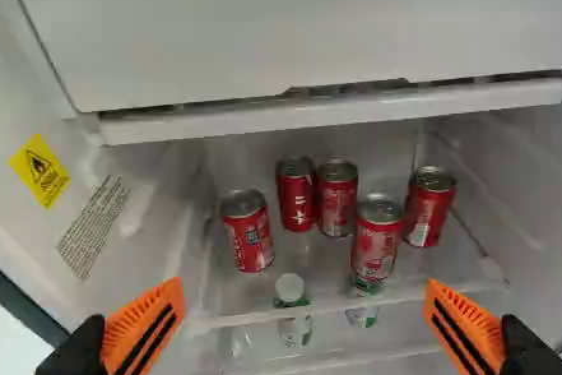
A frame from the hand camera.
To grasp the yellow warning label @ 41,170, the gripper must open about 3.2 cm.
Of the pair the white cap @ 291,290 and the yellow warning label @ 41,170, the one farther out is the white cap.
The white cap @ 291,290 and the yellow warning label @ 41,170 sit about 31.5 cm from each other.
